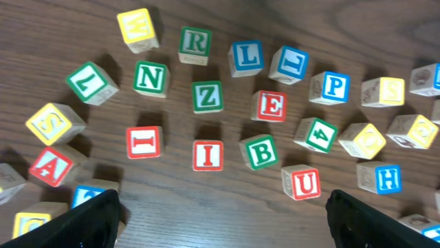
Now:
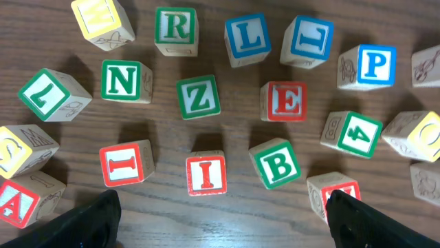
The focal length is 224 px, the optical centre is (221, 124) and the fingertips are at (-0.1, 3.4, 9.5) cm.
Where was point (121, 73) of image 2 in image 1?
[150, 72]
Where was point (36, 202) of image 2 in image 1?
[69, 166]
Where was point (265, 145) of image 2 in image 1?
[253, 138]
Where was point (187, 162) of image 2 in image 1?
[194, 144]
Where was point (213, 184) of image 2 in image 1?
[212, 163]
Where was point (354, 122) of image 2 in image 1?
[318, 125]
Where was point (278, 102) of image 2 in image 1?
[265, 105]
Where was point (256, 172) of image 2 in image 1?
[244, 159]
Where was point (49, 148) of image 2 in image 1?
[81, 125]
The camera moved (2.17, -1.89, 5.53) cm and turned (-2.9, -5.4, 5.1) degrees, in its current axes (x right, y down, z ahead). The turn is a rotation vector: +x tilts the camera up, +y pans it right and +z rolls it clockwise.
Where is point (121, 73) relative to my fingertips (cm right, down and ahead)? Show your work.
Same point in image 1: (150, 72)
Lens distortion: small
Corrected for the turn = (150, 72) rotated by (2.9, 5.4, -5.1) degrees = (167, 67)
Parallax in x = 167 - 121 = 46 px
Pixels from centre = 167 - 221 = -54 px
Depth = (focal length × move right - pixels from centre × move ahead) / parallax = (224 × 2.17 - (-54) × 5.53) / 46 = (486.08 - (-298.62)) / 46 = 784.7 / 46 = 17.1 cm
Right of the camera = (x - centre x) × depth / focal length = (121 - 221) × 17.1 / 224 = -7.6 cm
Down from the camera = (y - centre y) × depth / focal length = (73 - 124) × 17.1 / 224 = -3.9 cm
Offset = (right, down, depth) - fingertips = (-7.6, -3.9, 17.1) - (-0.1, 3.4, 9.5) = (-7.5, -7.3, 7.6) cm
Between the fingers? no
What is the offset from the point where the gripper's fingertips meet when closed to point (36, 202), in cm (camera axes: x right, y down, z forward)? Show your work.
Same point in image 1: (69, 166)
Lens distortion: small
Corrected for the turn = (69, 166) rotated by (2.9, 5.4, -5.1) degrees = (103, 164)
Parallax in x = 103 - 36 = 67 px
Pixels from centre = 103 - 221 = -118 px
Depth = (focal length × move right - pixels from centre × move ahead) / parallax = (224 × 2.17 - (-118) × 5.53) / 67 = (486.08 - (-652.54)) / 67 = 1138.62 / 67 = 17.0 cm
Right of the camera ≈ -14.2 cm
Down from the camera ≈ 6.0 cm
Offset = (right, down, depth) - fingertips = (-14.2, 6.0, 17.0) - (-0.1, 3.4, 9.5) = (-14.1, 2.6, 7.5) cm
Between the fingers? no
